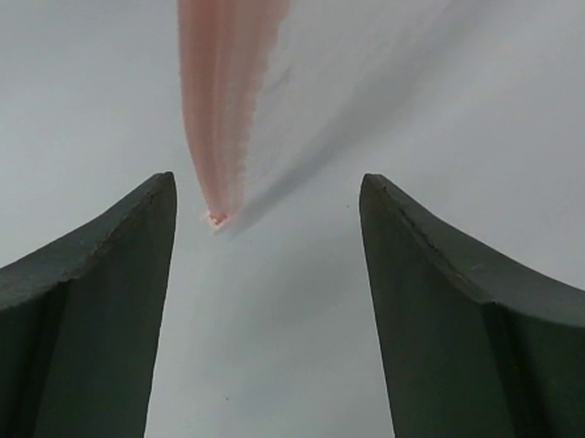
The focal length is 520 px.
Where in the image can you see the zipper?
(233, 45)

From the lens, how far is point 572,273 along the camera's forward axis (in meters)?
0.27

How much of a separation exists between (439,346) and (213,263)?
18.5 cm

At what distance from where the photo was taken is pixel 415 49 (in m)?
0.29

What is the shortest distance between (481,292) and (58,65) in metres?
0.29

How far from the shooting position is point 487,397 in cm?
7.5

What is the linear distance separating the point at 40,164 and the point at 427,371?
0.25 meters

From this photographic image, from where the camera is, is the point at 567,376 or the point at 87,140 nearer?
the point at 567,376

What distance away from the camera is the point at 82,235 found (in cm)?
10.4

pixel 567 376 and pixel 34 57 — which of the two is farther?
pixel 34 57

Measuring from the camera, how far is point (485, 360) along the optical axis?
0.07 metres

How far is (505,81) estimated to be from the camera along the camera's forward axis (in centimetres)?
29.4

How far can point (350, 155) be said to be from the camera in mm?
280

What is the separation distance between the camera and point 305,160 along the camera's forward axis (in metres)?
0.28

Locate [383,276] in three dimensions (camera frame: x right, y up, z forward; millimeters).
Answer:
(21, -13, 126)

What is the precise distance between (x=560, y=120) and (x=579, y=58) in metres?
0.04

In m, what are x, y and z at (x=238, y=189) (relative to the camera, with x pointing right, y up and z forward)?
(-0.028, 0.017, 0.273)
